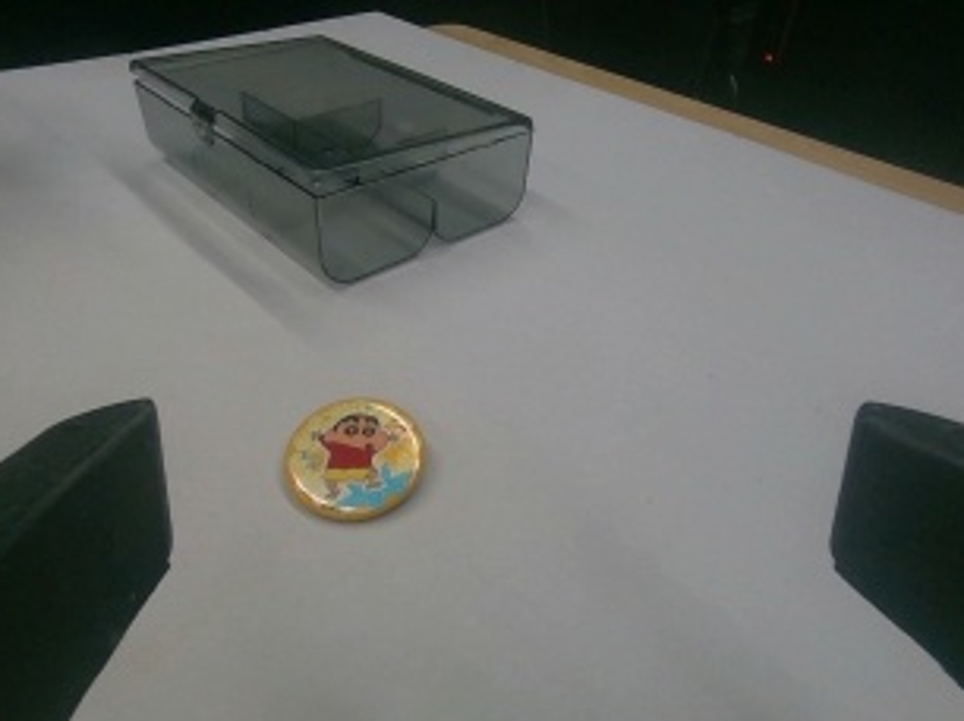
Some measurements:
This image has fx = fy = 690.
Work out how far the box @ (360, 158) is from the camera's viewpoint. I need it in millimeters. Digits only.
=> 274
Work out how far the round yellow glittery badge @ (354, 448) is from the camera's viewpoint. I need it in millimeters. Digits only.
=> 211
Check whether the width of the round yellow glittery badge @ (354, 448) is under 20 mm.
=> no
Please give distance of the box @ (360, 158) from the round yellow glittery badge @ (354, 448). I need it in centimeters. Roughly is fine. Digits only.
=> 13
